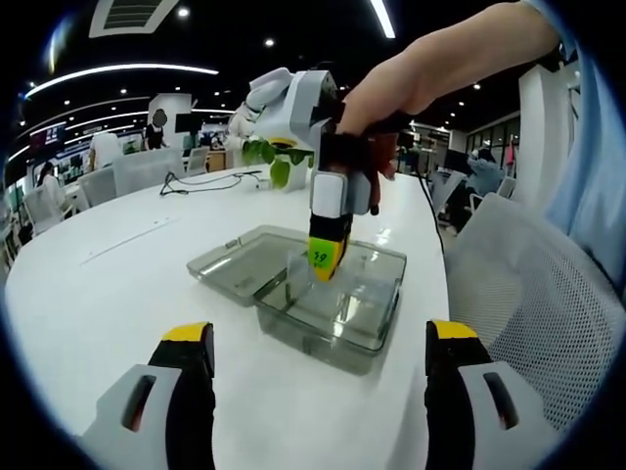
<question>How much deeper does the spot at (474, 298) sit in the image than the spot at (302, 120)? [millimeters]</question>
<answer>81 mm.</answer>
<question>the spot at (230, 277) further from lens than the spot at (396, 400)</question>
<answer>Yep.</answer>
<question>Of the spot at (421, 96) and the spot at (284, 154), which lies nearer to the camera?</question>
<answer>The spot at (421, 96).</answer>
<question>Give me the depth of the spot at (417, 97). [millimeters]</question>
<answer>122 mm.</answer>
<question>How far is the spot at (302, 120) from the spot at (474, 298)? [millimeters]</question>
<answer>300 mm.</answer>
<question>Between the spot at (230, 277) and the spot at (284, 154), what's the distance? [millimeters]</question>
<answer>530 mm.</answer>
